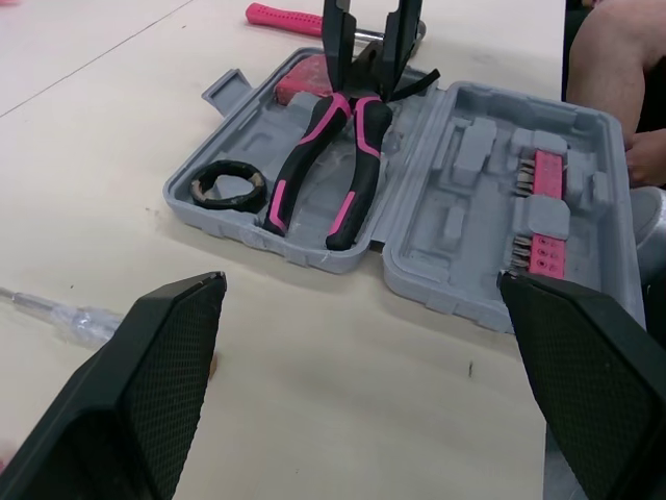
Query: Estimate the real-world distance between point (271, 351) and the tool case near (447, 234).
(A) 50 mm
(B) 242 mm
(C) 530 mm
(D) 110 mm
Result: D
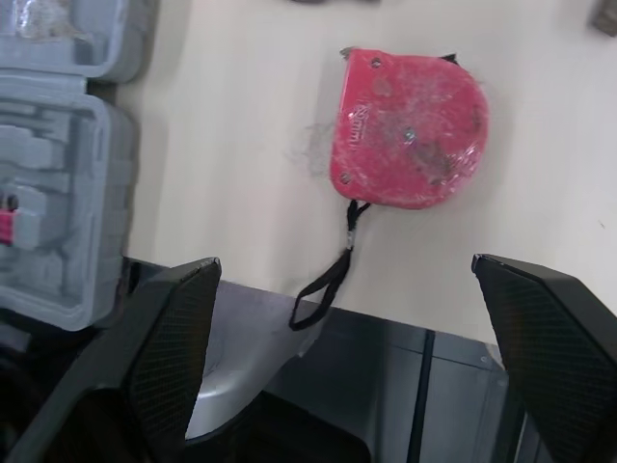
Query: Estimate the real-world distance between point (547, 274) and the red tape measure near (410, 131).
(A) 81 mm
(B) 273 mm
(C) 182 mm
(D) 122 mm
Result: A
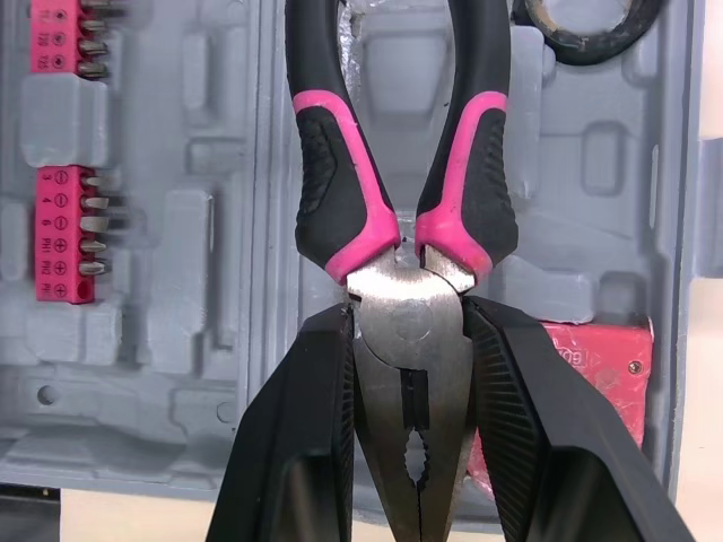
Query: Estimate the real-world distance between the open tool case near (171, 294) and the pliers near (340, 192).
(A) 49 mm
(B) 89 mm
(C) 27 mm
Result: B
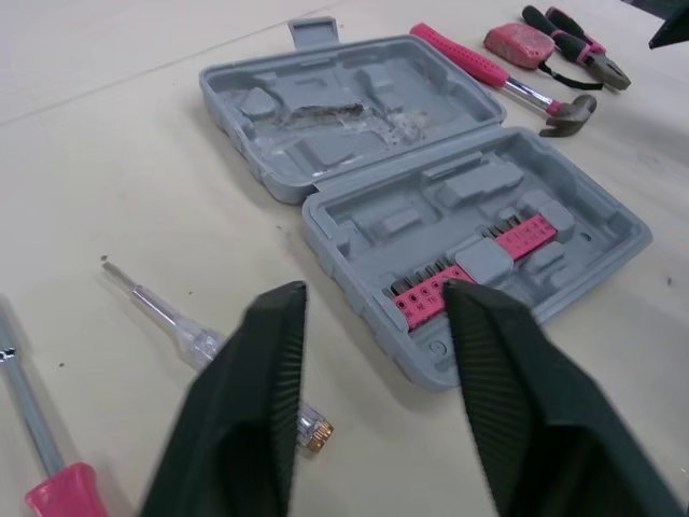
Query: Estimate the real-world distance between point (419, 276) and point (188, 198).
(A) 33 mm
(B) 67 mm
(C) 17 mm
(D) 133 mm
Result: D
